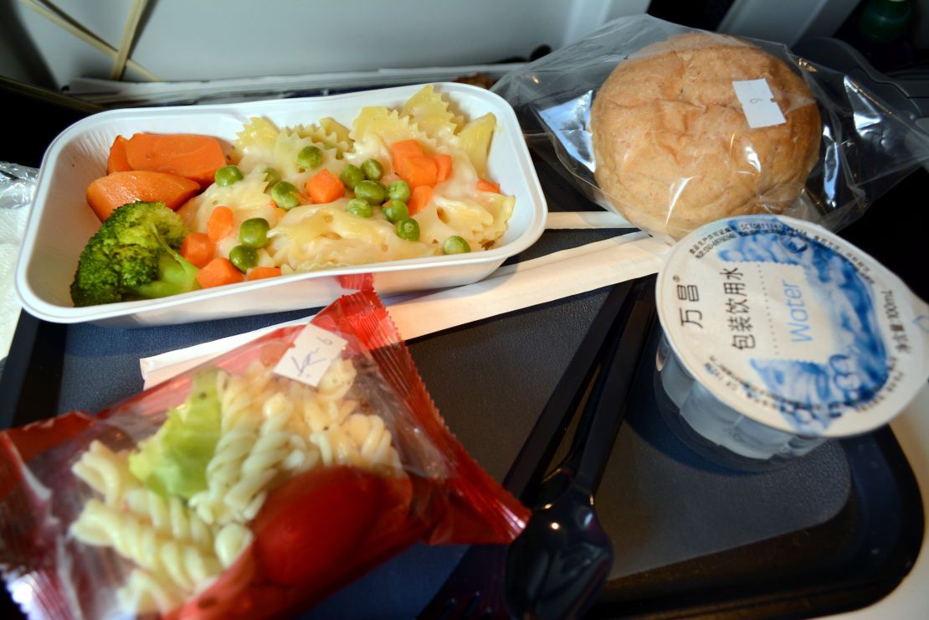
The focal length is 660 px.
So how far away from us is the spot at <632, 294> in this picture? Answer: It's about 0.22 m away.
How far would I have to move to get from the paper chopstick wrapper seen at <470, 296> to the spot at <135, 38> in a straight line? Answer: ~0.18 m
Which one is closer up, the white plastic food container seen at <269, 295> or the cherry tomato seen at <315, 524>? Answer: The cherry tomato sits closer.
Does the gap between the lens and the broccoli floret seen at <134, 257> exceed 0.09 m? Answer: Yes.
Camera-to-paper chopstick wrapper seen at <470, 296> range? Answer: 0.22 m or so.
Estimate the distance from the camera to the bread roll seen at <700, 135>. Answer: Maybe 0.21 m.
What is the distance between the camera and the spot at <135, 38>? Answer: Roughly 0.27 m from the viewpoint.
